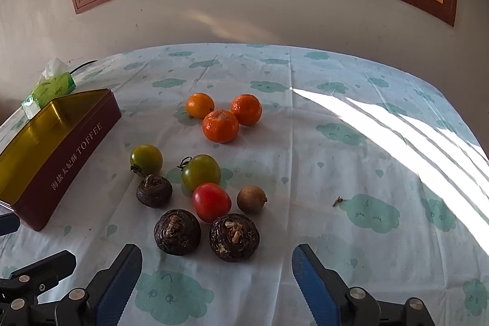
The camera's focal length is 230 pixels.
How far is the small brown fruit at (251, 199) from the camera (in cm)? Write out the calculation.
True span ≈ 2.4 cm
Endpoints: (239, 191), (263, 207)
Span in the image = sqrt((263 - 239)^2 + (207 - 191)^2) = 29 px
Depth = focal length * true span / span in the image = 230 * 2.4 / 29 = 19.0 cm
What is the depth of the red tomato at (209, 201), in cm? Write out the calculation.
True span ≈ 3.0 cm
Endpoints: (195, 211), (225, 191)
Span in the image = sqrt((225 - 195)^2 + (211 - 191)^2) = 36 px
Depth = focal length * true span / span in the image = 230 * 3.0 / 36 = 19.2 cm
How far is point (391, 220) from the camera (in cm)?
17.8
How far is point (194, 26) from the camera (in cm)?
68.3
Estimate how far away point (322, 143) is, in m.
0.25
